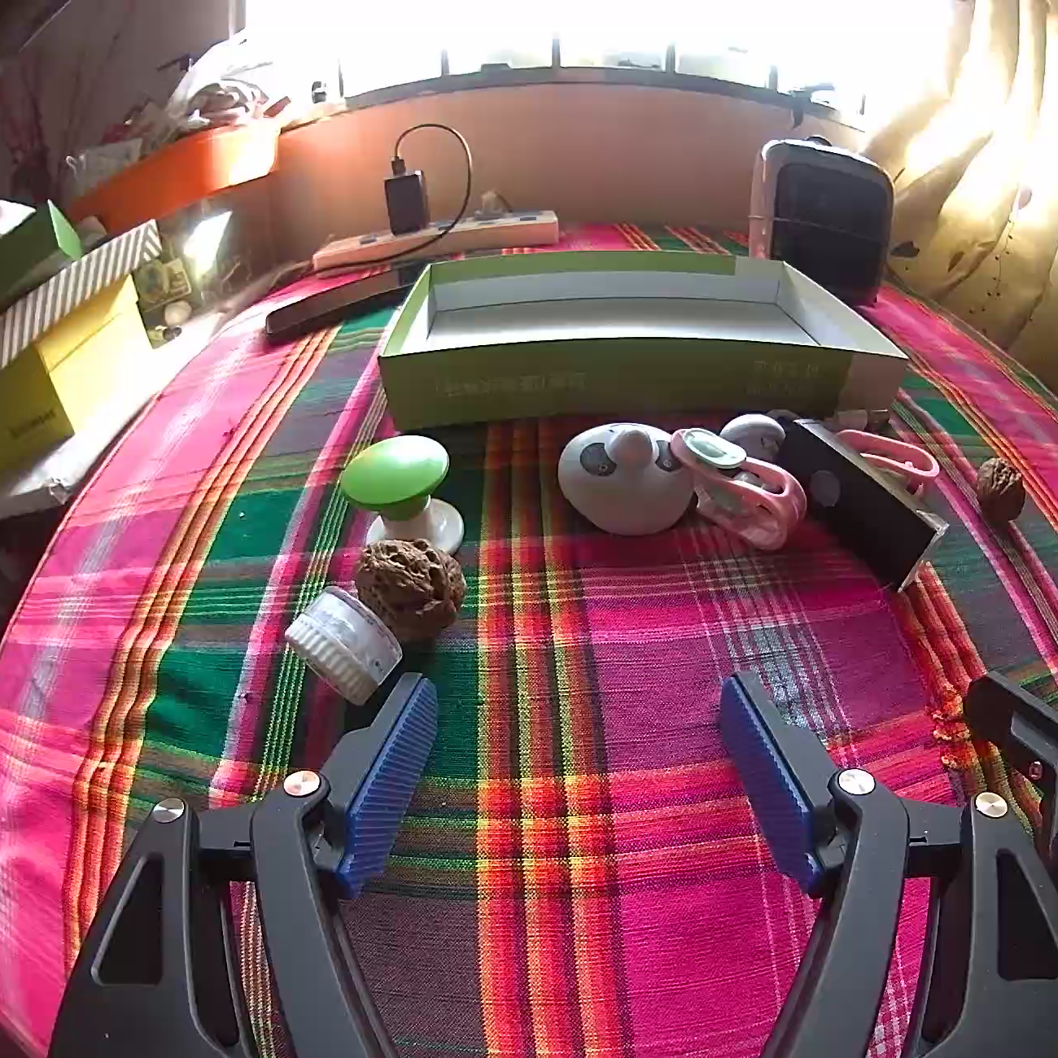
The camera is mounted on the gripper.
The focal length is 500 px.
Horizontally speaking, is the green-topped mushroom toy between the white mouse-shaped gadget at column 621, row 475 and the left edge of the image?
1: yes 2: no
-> 1
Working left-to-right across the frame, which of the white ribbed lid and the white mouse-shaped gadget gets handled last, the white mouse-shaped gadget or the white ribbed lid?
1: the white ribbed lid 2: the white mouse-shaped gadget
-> 2
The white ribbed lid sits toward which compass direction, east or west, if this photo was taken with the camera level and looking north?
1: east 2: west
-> 2
